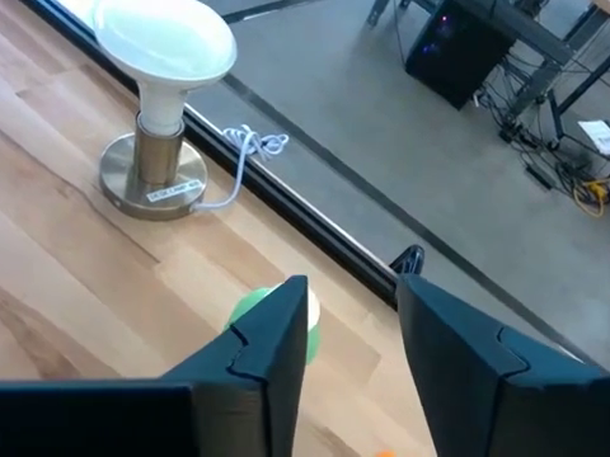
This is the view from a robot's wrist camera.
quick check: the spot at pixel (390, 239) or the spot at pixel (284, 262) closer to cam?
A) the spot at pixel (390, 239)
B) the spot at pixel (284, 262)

B

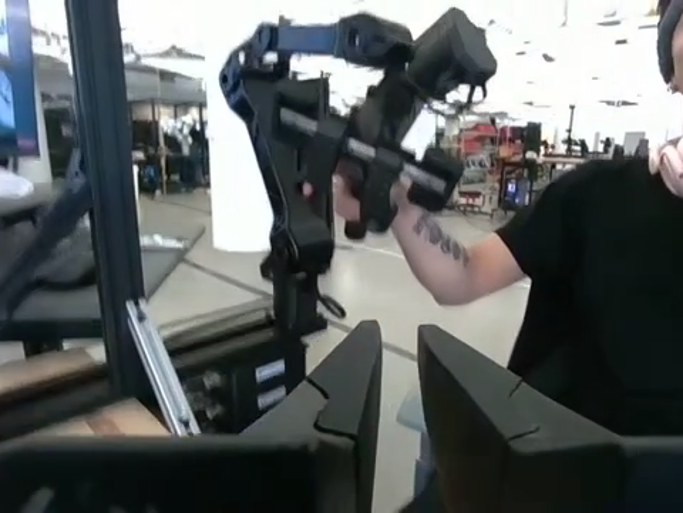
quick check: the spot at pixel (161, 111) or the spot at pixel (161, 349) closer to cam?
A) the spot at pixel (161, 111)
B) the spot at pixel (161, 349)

B

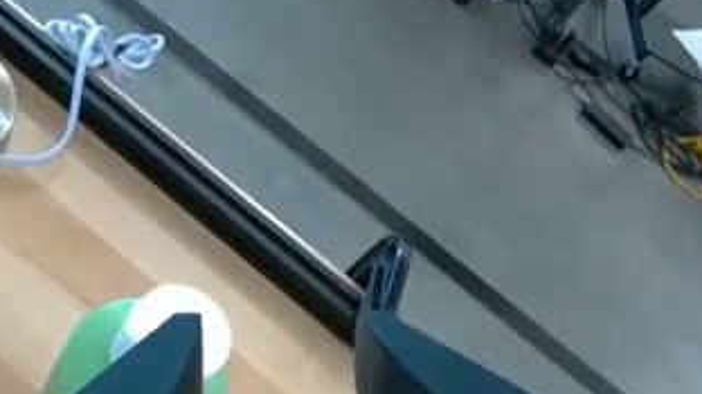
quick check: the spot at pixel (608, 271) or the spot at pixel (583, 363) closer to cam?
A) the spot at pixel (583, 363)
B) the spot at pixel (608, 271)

A

